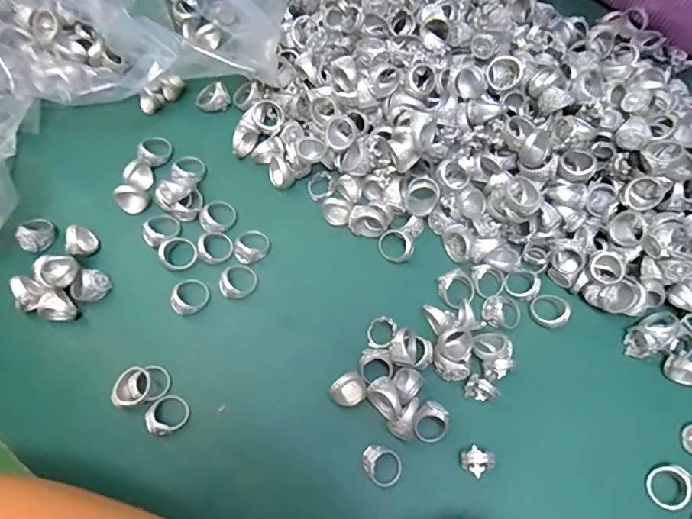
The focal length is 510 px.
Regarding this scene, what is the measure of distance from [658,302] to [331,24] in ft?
1.149

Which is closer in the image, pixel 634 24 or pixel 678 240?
pixel 678 240

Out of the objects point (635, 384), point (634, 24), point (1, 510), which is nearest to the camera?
point (1, 510)

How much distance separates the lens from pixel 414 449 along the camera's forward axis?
350 mm

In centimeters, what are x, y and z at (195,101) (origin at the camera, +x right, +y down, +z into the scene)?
(-13.4, -14.0, 45.2)

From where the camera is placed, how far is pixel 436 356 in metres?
0.367

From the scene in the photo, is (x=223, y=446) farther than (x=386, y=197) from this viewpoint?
No

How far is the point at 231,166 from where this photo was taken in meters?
0.437

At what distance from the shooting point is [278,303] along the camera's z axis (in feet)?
1.280

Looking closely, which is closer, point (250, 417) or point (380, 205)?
point (250, 417)

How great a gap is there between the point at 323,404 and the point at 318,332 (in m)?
0.054

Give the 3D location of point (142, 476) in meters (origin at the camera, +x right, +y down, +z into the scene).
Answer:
(-0.133, 0.142, 0.333)

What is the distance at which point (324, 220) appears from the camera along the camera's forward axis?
0.413 m

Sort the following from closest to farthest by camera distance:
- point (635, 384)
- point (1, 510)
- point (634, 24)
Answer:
point (1, 510) → point (635, 384) → point (634, 24)

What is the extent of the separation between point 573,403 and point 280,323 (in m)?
0.223

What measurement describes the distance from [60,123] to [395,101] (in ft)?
0.956

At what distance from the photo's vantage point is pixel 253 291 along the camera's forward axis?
390 millimetres

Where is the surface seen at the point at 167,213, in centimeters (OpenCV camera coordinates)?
(-14.3, -3.7, 40.8)

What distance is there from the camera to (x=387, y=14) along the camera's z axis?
17.07 inches

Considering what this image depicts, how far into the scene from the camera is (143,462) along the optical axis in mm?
337

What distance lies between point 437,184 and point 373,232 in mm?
64

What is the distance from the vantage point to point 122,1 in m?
0.419

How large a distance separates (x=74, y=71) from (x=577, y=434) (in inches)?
19.67
